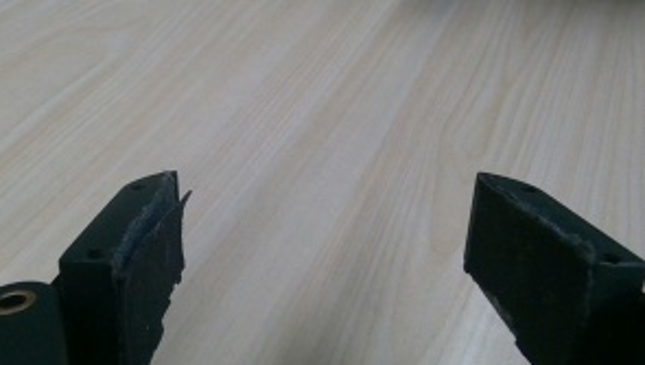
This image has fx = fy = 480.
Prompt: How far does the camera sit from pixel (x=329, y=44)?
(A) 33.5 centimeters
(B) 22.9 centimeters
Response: B

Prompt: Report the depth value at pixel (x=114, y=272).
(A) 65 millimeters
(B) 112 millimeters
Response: A

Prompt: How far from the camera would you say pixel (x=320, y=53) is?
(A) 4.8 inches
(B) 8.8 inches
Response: B

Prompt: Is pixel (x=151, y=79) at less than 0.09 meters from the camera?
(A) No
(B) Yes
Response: A

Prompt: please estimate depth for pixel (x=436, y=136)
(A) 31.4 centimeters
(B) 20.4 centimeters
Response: B

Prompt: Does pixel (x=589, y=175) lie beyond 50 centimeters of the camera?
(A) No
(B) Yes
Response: A

